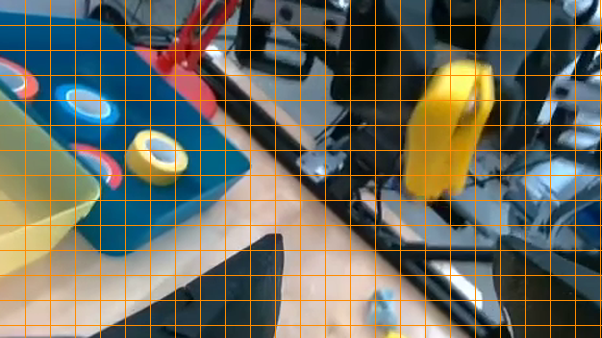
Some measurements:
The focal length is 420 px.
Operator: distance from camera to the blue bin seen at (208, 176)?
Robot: 0.522 m
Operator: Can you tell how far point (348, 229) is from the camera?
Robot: 0.670 m
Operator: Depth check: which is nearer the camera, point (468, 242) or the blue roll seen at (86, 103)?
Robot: the blue roll seen at (86, 103)
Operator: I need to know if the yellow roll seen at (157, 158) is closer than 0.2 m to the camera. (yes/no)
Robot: no
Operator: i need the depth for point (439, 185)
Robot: 0.099 m
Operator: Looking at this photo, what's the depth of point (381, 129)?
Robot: 0.629 m
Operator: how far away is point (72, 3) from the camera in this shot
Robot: 2.497 m
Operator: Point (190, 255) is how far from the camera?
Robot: 0.437 m
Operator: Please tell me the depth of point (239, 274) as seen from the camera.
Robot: 0.082 m
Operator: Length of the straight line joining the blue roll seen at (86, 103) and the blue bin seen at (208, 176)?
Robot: 0.148 m
